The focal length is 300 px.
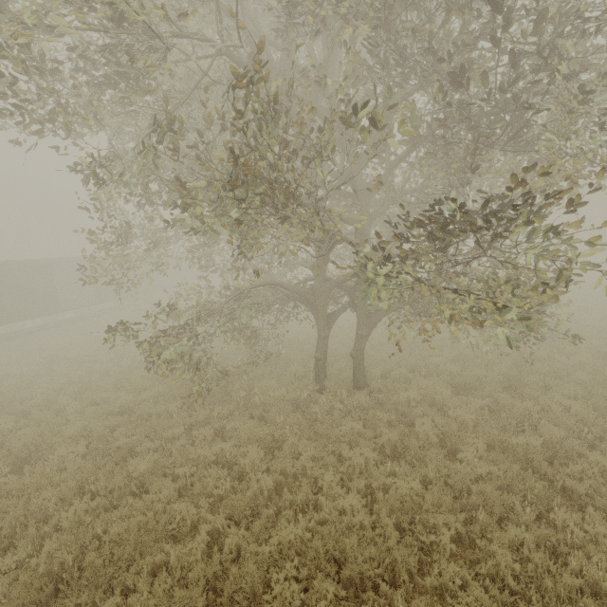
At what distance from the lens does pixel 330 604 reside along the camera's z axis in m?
4.13

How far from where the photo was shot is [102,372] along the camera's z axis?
541 inches

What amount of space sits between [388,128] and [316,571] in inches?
374

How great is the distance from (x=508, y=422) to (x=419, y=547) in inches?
162

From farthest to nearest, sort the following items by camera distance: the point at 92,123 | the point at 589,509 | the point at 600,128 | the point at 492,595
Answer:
1. the point at 92,123
2. the point at 589,509
3. the point at 600,128
4. the point at 492,595

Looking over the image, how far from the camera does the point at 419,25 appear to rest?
16.5 ft

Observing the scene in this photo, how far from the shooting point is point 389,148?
8352mm

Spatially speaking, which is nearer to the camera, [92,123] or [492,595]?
[492,595]

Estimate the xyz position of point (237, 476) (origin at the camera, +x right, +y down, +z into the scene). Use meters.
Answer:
(-1.51, 3.97, 6.97)

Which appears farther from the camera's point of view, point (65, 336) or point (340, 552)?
point (65, 336)

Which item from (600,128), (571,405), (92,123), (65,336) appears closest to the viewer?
(600,128)

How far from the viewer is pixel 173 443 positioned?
8.27 meters

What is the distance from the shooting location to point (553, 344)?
12078 mm

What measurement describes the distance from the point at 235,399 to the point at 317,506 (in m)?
4.28

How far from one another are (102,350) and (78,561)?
12979 mm

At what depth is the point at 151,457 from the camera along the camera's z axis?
701cm

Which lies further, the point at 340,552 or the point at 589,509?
the point at 589,509

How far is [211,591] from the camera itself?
4.26 m

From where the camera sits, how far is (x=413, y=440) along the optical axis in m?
6.87

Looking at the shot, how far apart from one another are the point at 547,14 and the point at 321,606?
822 cm

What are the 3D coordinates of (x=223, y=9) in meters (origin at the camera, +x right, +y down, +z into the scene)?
(-1.88, -6.90, 7.11)

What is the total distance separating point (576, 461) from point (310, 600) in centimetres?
613

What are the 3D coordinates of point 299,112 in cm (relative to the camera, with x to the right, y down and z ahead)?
(-7, -310, 492)
